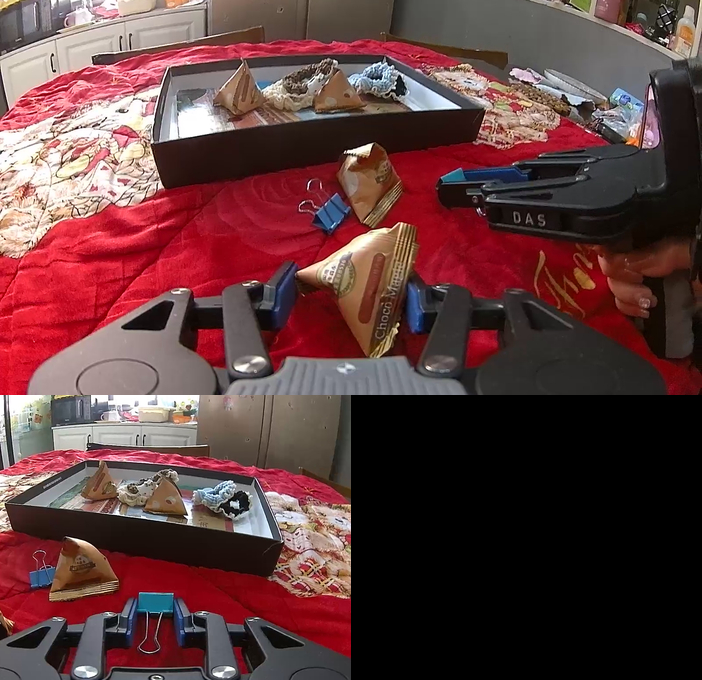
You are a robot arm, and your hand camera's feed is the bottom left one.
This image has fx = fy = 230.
What's the distance from my viewpoint to the teal binder clip located at 155,601?
14.6 centimetres
How much is the distance from the point at 161,527 to the point at 240,426?
130.9 centimetres
The desk located at 220,588 from the point at 25,417, distance?
228.2 centimetres
Which one's nearer, the point at 286,458 or the desk located at 220,588?
the desk located at 220,588
